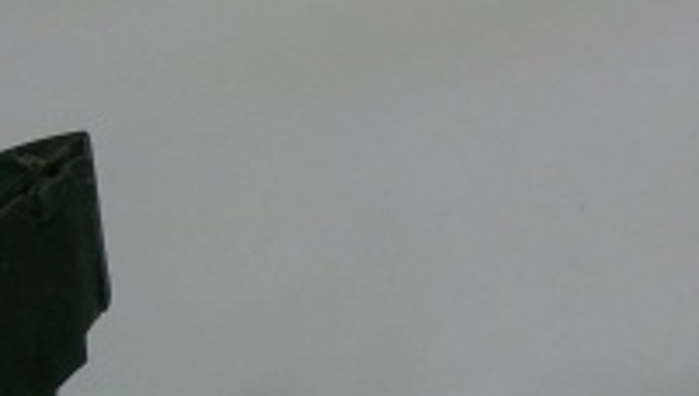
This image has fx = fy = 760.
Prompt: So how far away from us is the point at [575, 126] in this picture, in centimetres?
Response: Maybe 27.3 cm.

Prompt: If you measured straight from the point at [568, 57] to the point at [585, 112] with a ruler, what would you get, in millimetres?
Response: About 40 mm.

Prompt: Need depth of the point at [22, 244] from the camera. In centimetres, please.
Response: Depth: 7.6 cm.

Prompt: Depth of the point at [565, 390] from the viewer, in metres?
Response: I'd say 0.191 m.

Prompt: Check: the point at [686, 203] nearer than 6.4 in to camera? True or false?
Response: false

